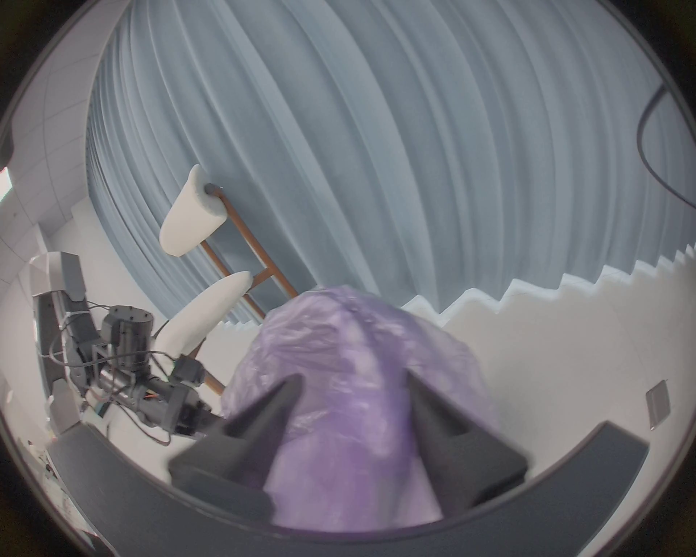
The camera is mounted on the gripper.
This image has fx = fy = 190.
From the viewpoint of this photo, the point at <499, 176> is 0.31 meters away.
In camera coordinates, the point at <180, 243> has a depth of 0.55 meters.
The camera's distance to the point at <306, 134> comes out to 0.40 meters.
